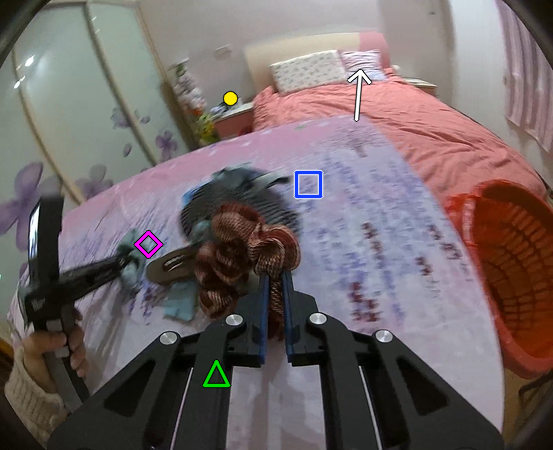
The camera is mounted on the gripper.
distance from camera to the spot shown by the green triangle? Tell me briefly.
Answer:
Somewhere near 0.05 m.
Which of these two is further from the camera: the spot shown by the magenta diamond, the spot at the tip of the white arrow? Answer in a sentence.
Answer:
It's the spot at the tip of the white arrow.
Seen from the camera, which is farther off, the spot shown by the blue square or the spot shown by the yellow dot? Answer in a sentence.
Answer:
The spot shown by the yellow dot is the farther one.
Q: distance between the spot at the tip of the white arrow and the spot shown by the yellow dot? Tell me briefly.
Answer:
About 1.34 m, straight-line.
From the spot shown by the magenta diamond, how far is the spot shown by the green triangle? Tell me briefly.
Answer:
Close to 0.27 m.
